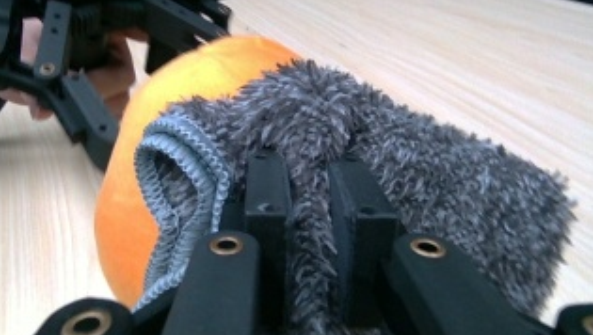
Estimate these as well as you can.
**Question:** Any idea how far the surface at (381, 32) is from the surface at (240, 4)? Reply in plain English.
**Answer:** The distance from the surface at (381, 32) to the surface at (240, 4) is 206 mm.

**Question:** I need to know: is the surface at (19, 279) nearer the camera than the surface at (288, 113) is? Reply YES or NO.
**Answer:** NO

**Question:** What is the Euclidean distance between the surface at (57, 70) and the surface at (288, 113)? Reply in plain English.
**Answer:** The distance separating the surface at (57, 70) and the surface at (288, 113) is roughly 107 mm.

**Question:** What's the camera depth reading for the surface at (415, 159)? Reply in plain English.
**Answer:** From the lens, the surface at (415, 159) is about 102 mm away.

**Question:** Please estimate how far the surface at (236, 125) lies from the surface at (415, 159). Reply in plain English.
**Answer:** The distance from the surface at (236, 125) to the surface at (415, 159) is 44 mm.

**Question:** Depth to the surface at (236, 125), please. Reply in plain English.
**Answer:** Looking through the camera, the surface at (236, 125) is about 95 mm away.

